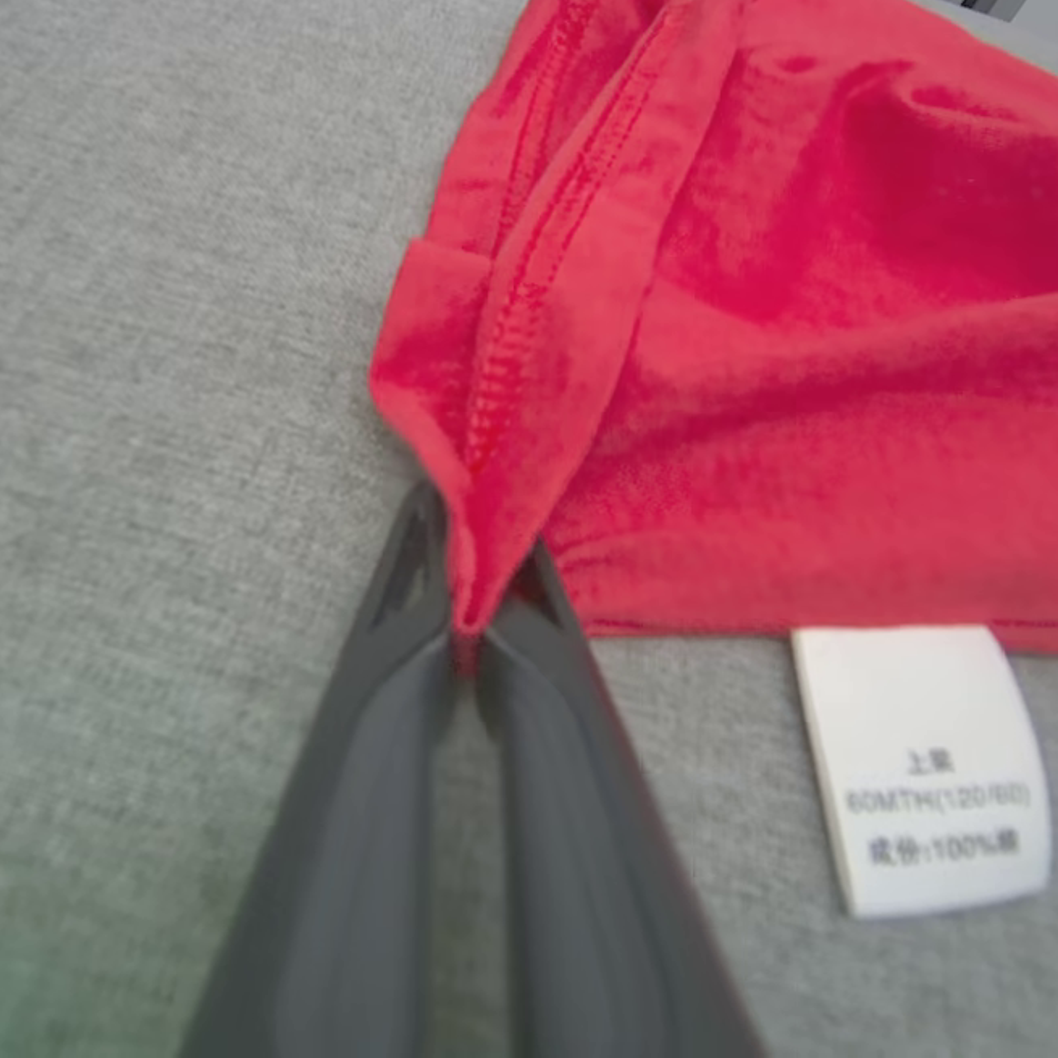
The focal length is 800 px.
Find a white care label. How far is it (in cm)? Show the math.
Location: (913, 705)
Endpoints: (901, 629), (957, 908)
Size in the image = sqrt((957 - 901)**2 + (908 - 629)**2) = 285 px
Real size ~ 3.2 cm
Depth = focal length * real size / size in the image = 800 * 3.2 / 285 = 9.0 cm
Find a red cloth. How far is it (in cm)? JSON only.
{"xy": [863, 336], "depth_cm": 11.6}
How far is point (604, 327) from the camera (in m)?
0.11
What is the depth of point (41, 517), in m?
0.09
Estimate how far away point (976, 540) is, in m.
0.11
